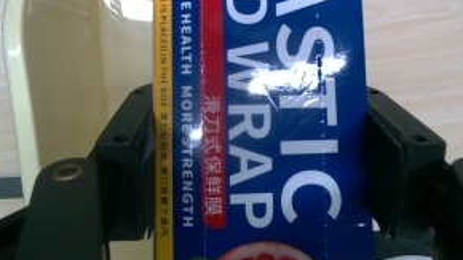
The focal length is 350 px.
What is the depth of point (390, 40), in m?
0.363
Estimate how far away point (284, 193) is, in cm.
8.3
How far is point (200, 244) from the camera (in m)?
0.080
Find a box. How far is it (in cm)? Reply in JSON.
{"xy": [259, 99], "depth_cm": 8.6}
